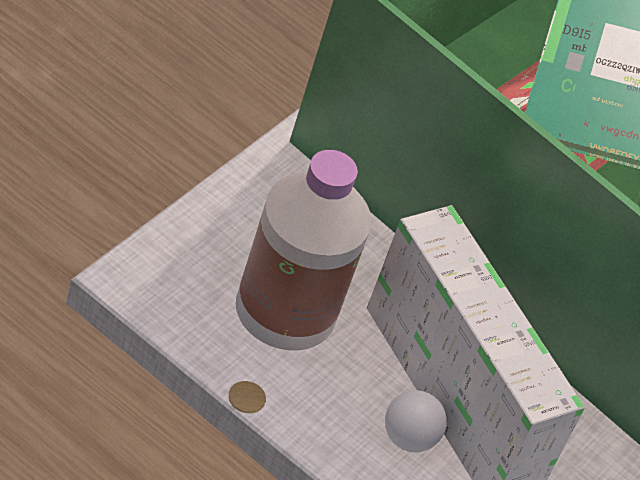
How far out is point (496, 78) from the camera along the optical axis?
172.8cm

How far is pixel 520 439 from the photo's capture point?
56.02 inches

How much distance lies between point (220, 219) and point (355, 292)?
10.6cm

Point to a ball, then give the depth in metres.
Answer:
(415,421), 1.465 metres

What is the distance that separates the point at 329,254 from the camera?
1.450 m

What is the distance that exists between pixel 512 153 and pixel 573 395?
6.58 inches

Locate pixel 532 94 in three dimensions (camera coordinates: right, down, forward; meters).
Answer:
(0.144, -0.098, 1.558)

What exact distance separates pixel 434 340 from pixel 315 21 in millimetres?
1540

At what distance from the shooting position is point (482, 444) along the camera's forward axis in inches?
57.72

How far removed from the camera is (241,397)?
4.885 ft

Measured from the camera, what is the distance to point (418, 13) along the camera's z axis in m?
1.653

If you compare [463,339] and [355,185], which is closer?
[463,339]

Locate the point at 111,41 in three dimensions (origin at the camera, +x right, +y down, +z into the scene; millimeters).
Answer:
(-261, -248, 2884)

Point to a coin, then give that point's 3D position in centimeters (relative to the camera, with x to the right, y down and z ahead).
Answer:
(247, 397), at (-4.7, 10.2, 149.0)

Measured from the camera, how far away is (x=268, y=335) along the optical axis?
151.7 cm

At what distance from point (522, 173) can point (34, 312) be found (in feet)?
3.917

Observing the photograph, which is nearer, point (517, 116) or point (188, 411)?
point (517, 116)

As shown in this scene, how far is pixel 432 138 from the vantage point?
60.45 inches

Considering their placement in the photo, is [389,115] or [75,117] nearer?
[389,115]
